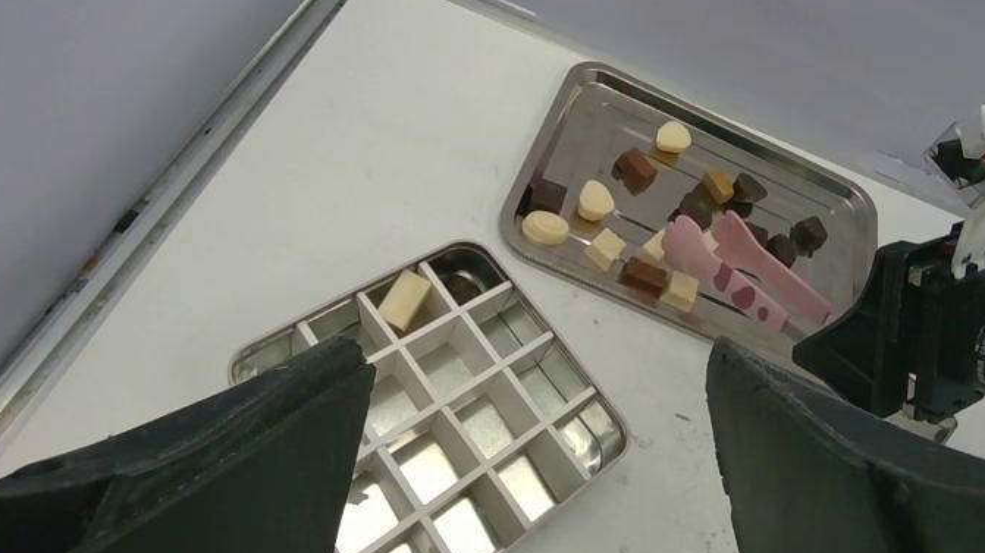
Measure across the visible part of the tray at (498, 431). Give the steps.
Real size ~ 18.2 cm
Edge pixels: (363, 288), (508, 546)
Size in the image = sqrt((508 - 363)**2 + (546 - 288)**2) = 296 px
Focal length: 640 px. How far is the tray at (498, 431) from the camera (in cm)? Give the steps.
Depth = focal length * real size / size in the image = 640 * 18.2 / 296 = 39.4 cm
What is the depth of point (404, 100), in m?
0.564
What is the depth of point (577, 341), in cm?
48.8
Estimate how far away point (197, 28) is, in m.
0.485
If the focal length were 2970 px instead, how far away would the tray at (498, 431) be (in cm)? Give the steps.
Depth = focal length * real size / size in the image = 2970 * 18.2 / 296 = 182.6 cm
